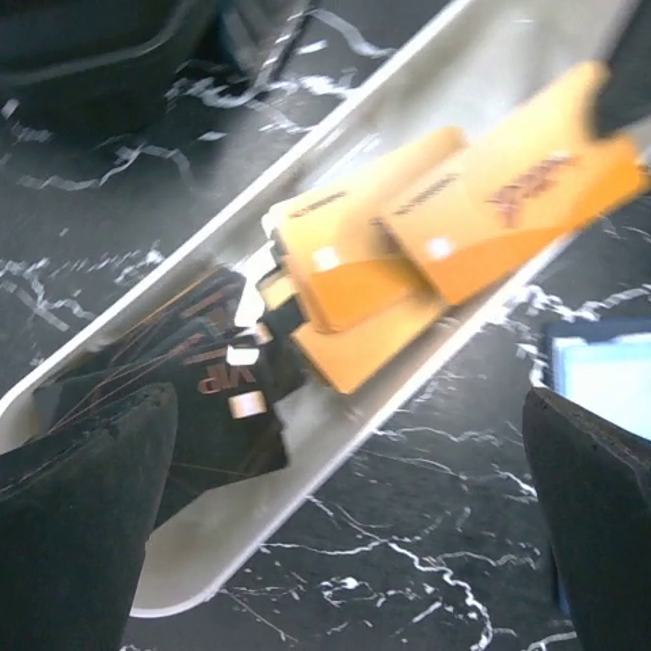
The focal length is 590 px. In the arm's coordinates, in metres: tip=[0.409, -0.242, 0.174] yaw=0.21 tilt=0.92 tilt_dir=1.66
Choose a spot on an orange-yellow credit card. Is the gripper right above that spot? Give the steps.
Orange-yellow credit card: pixel (351, 271)
Going straight down, the gripper lands at: (311, 379)
Offset right in the picture ≈ 0.014 m
Offset up in the picture ≈ 0.044 m
Picture right, in the arm's axes = (cos(yaw), sin(yaw)) = (cos(0.21), sin(0.21)) = (0.978, 0.208)
Picture up, in the arm's axes = (-sin(yaw), cos(yaw)) = (-0.208, 0.978)
Move = offset right × picture right + offset up × picture up = 0.014 × (0.978, 0.208) + 0.044 × (-0.208, 0.978) = (0.005, 0.046) m
Goal = tip + move = (0.409, -0.242) + (0.005, 0.046) = (0.414, -0.196) m
Distance to move = √(0.005² + 0.046²) = 0.046 m
Lined up (within 0.02 m)? 0.046 ≥ 0.02, so no
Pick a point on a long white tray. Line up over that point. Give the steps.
Long white tray: pixel (487, 53)
Going straight down, the gripper lands at: (311, 379)
Offset right in the picture ≈ 0.097 m
Offset up in the picture ≈ 0.172 m
Picture right, in the arm's axes = (cos(yaw), sin(yaw)) = (cos(0.21), sin(0.21)) = (0.978, 0.208)
Picture up, in the arm's axes = (-sin(yaw), cos(yaw)) = (-0.208, 0.978)
Move = offset right × picture right + offset up × picture up = 0.097 × (0.978, 0.208) + 0.172 × (-0.208, 0.978) = (0.059, 0.188) m
Goal = tip + move = (0.409, -0.242) + (0.059, 0.188) = (0.468, -0.054) m
Distance to move = √(0.059² + 0.188²) = 0.197 m
Lined up already (within 0.02 m)? 0.197 ≥ 0.02, so no
